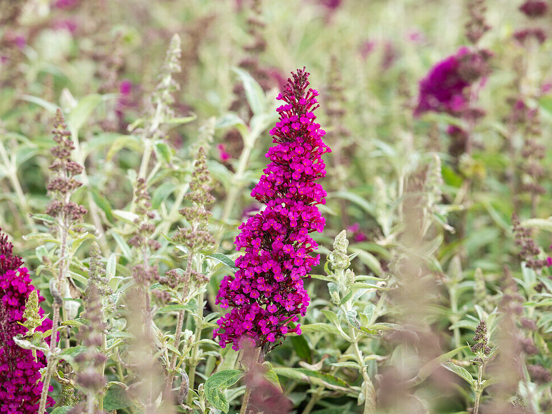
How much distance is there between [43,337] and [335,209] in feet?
6.97

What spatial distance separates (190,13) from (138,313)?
5329mm

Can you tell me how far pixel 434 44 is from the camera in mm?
5890

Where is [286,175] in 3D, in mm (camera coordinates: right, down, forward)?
(34, -104, 1814)

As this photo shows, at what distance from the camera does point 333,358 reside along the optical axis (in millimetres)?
2570

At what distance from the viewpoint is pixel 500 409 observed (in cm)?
159

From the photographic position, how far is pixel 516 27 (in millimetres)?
5620

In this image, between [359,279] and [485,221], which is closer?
[359,279]

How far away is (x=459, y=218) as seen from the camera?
3.88 m

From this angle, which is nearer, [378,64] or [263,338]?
[263,338]

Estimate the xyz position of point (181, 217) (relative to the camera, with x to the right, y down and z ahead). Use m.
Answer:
(-0.47, 0.05, 2.71)

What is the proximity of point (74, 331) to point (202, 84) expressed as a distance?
11.2 feet

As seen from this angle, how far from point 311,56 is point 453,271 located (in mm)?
3207

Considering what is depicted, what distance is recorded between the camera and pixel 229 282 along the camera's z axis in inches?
80.6

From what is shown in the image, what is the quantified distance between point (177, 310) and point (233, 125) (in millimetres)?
1327

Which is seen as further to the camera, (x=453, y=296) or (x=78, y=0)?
(x=78, y=0)

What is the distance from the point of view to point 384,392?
6.59 feet

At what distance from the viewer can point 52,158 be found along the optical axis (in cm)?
279

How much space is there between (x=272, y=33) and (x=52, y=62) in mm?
2045

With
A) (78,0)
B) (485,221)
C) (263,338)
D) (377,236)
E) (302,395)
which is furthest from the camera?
(78,0)

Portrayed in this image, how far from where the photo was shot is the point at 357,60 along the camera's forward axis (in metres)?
4.26

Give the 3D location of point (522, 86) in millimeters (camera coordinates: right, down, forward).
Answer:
(1836, -901, 4054)

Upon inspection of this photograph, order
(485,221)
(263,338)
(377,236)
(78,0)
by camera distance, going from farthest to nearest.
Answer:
1. (78,0)
2. (485,221)
3. (377,236)
4. (263,338)
